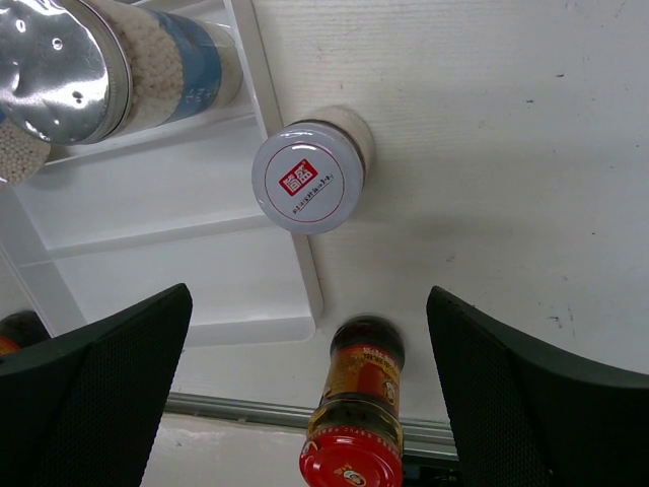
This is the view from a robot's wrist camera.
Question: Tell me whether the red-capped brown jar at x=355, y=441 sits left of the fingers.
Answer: nope

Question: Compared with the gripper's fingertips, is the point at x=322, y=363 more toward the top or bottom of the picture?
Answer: The point at x=322, y=363 is closer to the bottom edge than the gripper's fingertips.

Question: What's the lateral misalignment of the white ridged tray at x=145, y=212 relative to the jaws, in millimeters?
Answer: Compared with the fingertips, the white ridged tray at x=145, y=212 sits off to the side by 153 mm to the left.

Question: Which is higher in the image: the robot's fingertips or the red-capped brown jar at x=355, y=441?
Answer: In the image, the robot's fingertips appear higher than the red-capped brown jar at x=355, y=441.

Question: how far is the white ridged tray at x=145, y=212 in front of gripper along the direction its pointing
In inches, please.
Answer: The along-axis distance from the fingertips to the white ridged tray at x=145, y=212 works out to 6.4 in.

